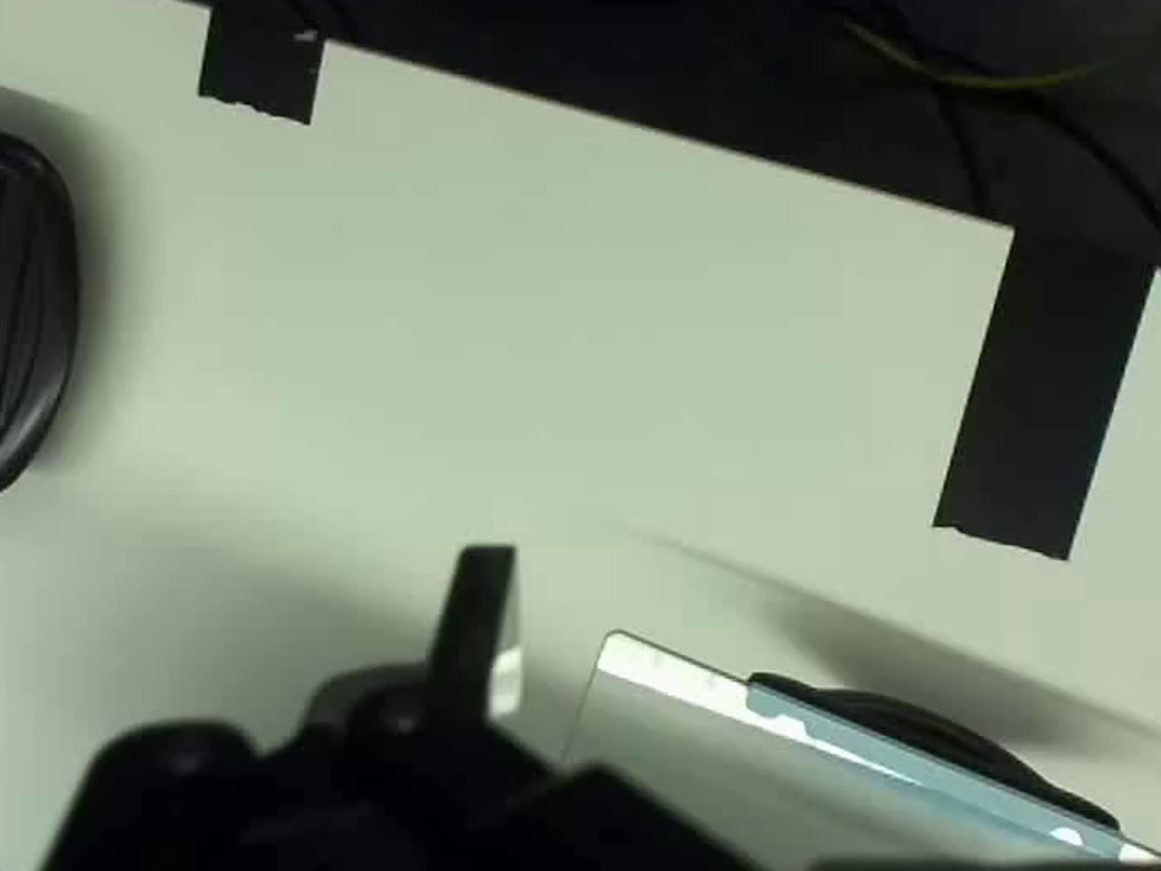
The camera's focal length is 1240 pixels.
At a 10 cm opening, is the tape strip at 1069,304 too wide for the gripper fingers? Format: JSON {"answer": false}
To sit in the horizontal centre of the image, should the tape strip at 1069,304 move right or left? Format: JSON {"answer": "left"}
